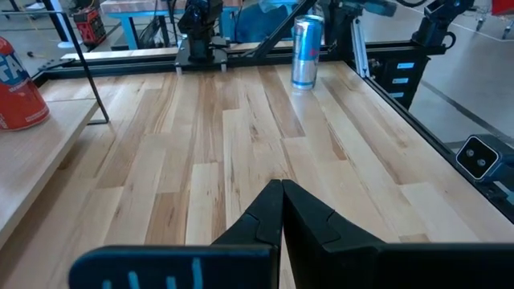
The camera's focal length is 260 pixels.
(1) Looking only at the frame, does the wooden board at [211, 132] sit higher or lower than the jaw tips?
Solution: higher
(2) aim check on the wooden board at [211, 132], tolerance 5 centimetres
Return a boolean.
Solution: false
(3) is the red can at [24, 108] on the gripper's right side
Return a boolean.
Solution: false
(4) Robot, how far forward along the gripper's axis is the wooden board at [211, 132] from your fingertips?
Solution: 32.0 centimetres
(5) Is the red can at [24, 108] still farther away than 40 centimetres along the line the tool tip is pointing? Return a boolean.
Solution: false
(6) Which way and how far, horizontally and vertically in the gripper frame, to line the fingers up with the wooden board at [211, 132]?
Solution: left: 9.0 centimetres, then down: 7.1 centimetres
